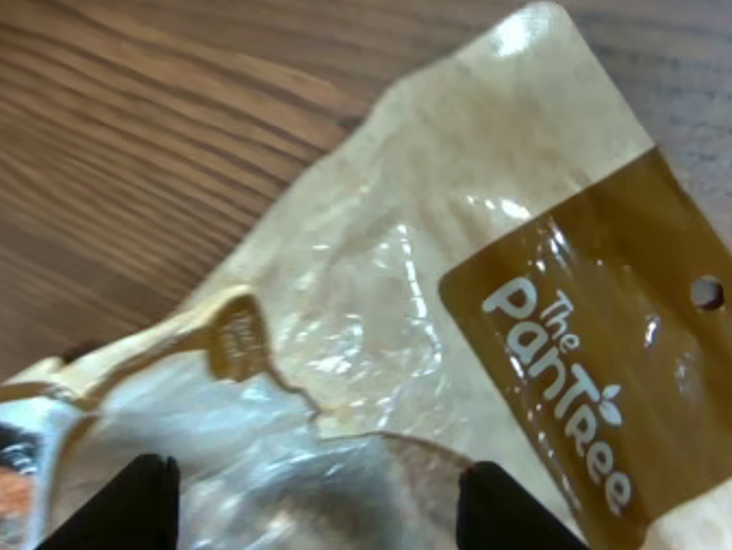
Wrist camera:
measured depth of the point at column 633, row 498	16.9 centimeters
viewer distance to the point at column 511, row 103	17.4 centimeters
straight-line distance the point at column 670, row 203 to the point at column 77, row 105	16.7 centimeters
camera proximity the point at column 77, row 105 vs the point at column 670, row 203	The point at column 670, row 203
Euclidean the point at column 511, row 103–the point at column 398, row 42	3.3 centimeters
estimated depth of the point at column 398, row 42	17.9 centimeters
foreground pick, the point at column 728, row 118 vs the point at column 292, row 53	The point at column 728, row 118
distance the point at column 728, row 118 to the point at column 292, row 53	10.8 centimeters
